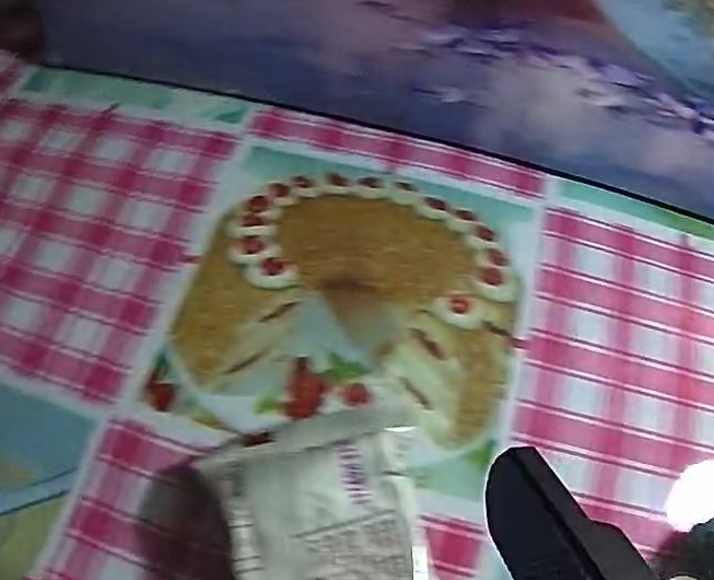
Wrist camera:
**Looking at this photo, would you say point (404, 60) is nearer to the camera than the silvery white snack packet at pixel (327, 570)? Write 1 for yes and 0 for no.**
0

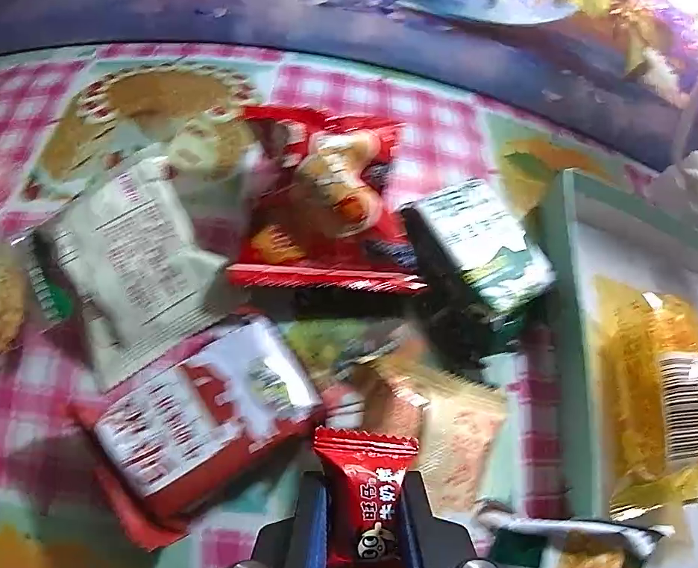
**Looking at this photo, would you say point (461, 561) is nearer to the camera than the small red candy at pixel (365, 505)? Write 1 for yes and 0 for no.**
1

